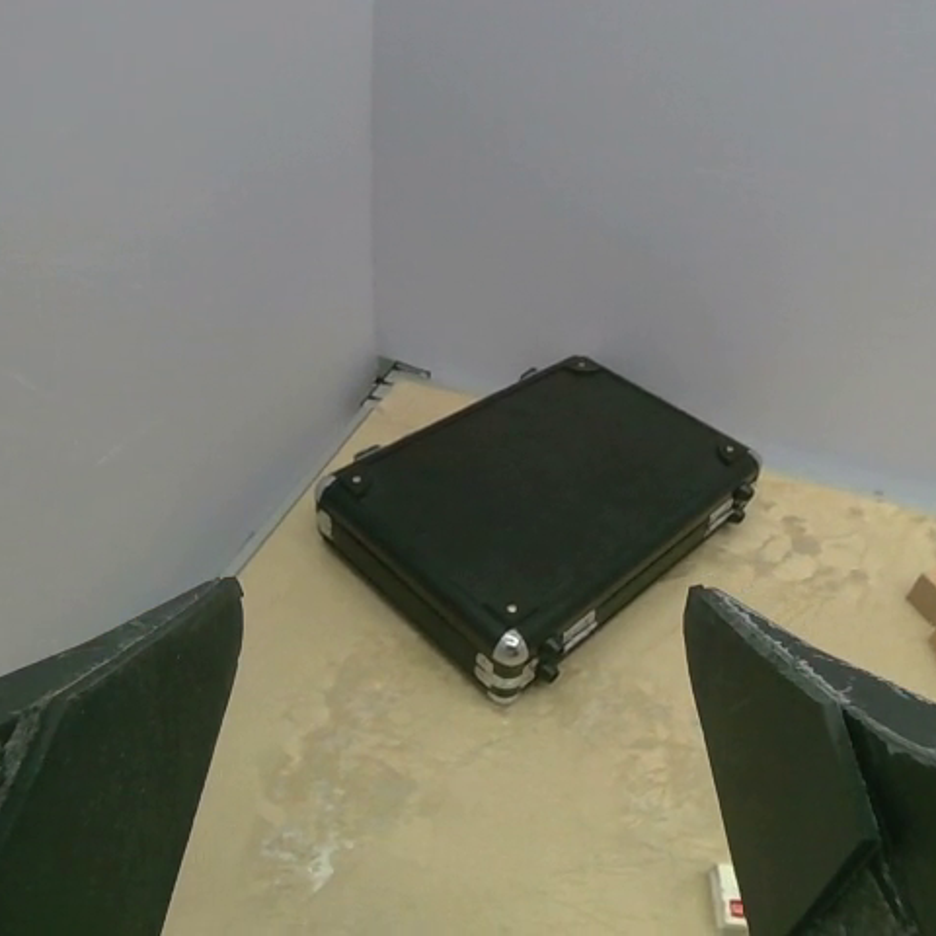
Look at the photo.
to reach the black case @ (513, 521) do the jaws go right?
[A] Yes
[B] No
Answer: A
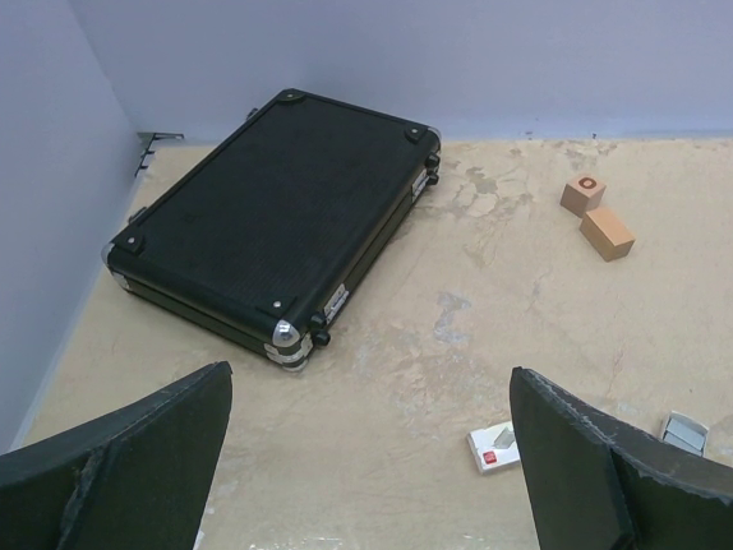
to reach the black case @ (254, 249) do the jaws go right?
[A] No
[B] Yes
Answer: A
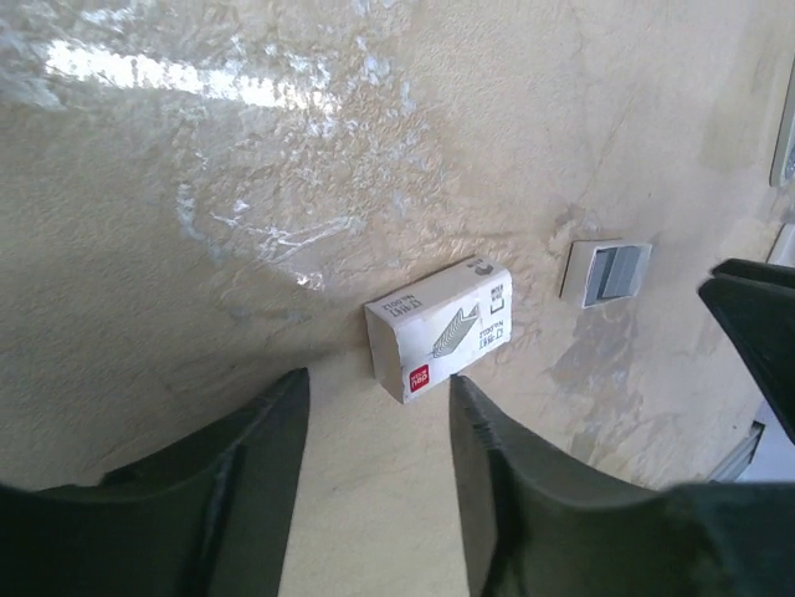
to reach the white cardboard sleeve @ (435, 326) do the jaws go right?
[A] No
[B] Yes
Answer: B
